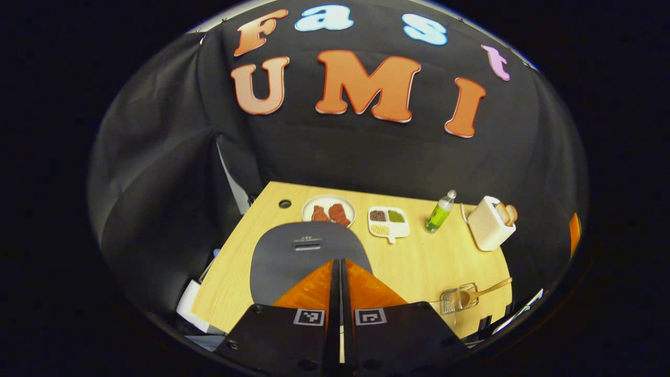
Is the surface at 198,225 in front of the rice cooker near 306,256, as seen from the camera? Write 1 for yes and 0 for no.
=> 0
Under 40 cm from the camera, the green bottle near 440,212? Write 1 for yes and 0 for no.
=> 0
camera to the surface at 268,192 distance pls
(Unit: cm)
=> 72.9
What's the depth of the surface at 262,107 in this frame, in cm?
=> 61.5
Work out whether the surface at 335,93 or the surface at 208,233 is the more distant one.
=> surface at 208,233
